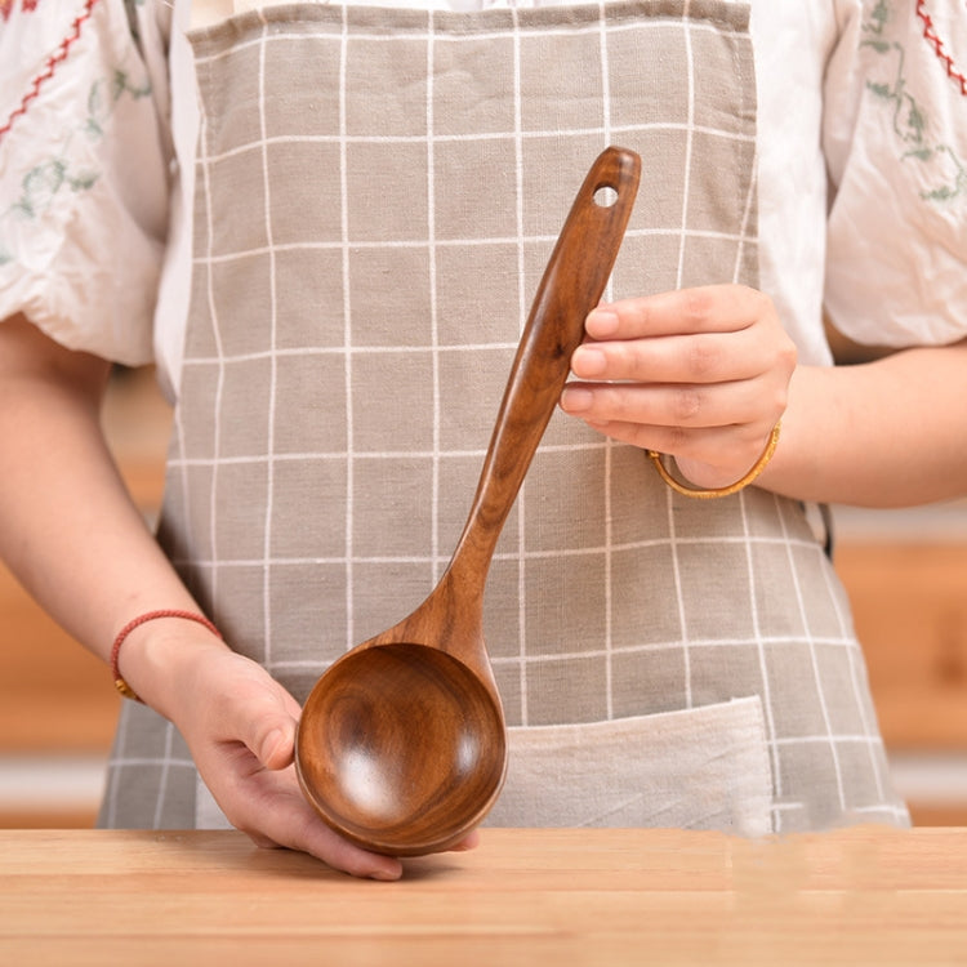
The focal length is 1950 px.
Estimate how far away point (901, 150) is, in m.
0.82
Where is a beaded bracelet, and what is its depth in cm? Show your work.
Pixel: (718, 490)
Edge pixels: (665, 482), (771, 458)
Size in the image = sqrt((771 - 665)^2 + (482 - 458)^2) = 109 px
True size: about 4.2 cm
Depth = focal length * true size / size in the image = 1950 * 4.2 / 109 = 75.1 cm
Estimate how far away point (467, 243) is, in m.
0.80
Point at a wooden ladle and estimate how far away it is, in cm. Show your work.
Pixel: (435, 663)
Edge pixels: (368, 849), (620, 152)
Size in the image = sqrt((620 - 368)^2 + (849 - 152)^2) = 741 px
True size: about 25.6 cm
Depth = focal length * true size / size in the image = 1950 * 25.6 / 741 = 67.4 cm
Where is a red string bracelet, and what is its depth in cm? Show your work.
Pixel: (137, 624)
Edge pixels: (111, 672), (194, 611)
Size in the image = sqrt((194 - 111)^2 + (672 - 611)^2) = 103 px
True size: about 4.2 cm
Depth = focal length * true size / size in the image = 1950 * 4.2 / 103 = 79.5 cm
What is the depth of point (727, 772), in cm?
78.2
